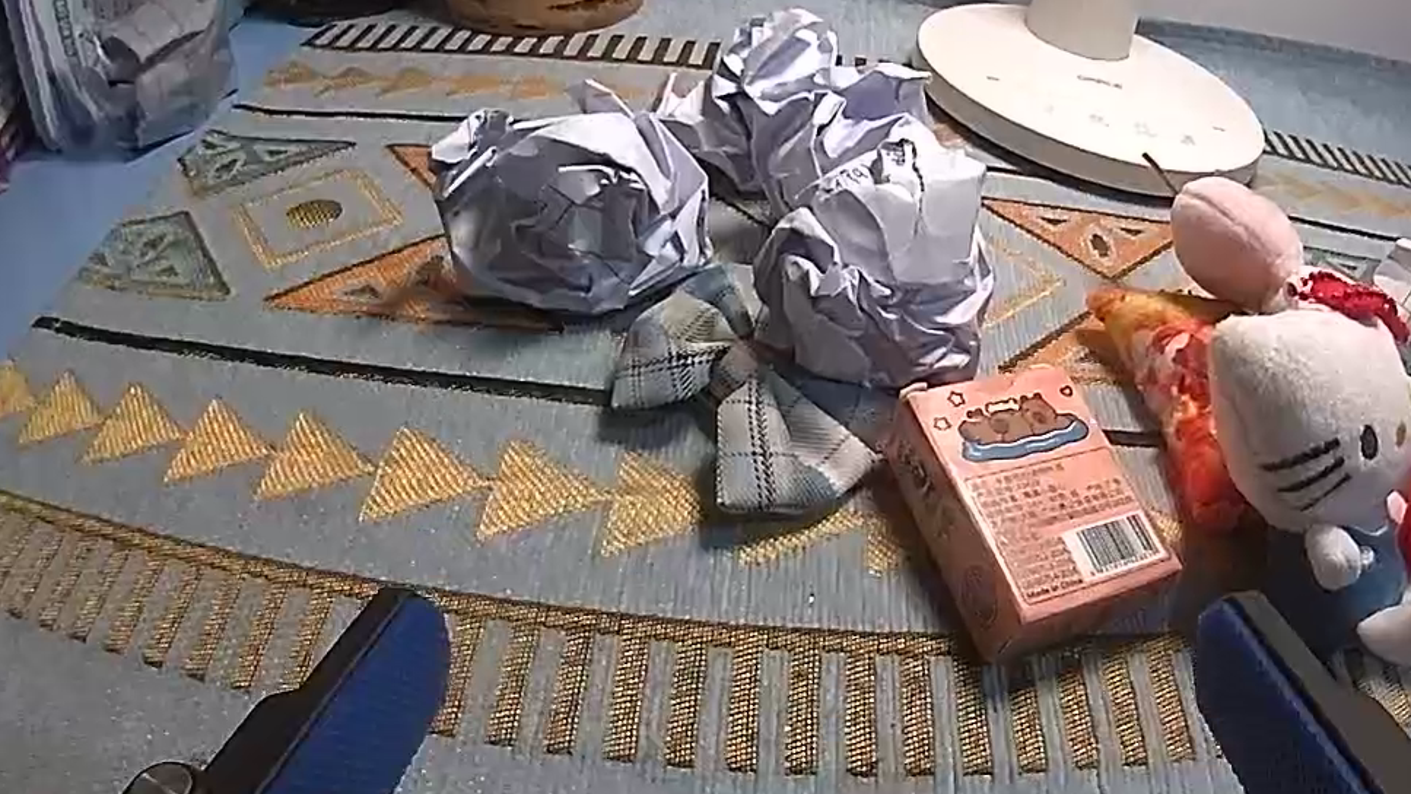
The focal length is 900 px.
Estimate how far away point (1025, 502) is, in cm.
17.0
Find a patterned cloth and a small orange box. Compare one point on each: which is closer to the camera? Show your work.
Patterned cloth: pixel (794, 441), depth ≈ 19.3 cm
Small orange box: pixel (1029, 513), depth ≈ 16.9 cm
Compare the depths: 16.9 < 19.3
Closer to the camera: small orange box
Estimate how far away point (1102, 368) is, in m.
0.240
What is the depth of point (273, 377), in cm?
19.6
